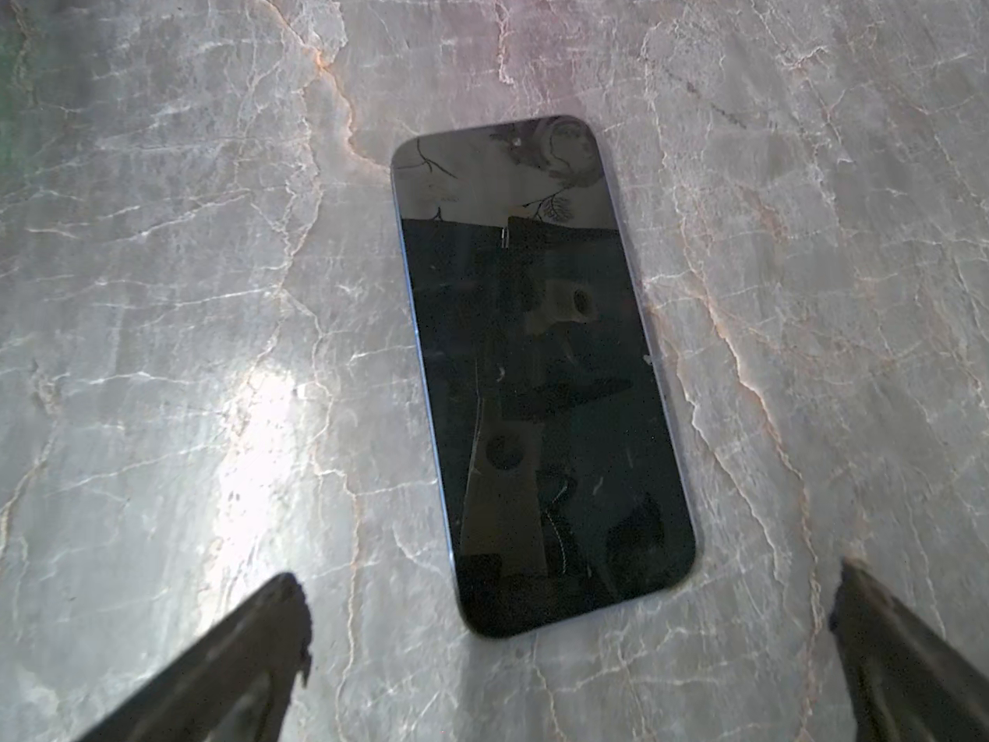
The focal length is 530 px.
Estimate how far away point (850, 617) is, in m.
0.089
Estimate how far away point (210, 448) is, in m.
0.155
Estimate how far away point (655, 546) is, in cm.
16.0
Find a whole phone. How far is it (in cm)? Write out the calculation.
Position in the image: (542, 374)
Endpoints: (506, 123), (583, 613)
Size in the image = sqrt((583 - 506)^2 + (613 - 123)^2) = 496 px
Physical size: about 15.4 cm
Depth = focal length * physical size / size in the image = 530 * 15.4 / 496 = 16.5 cm
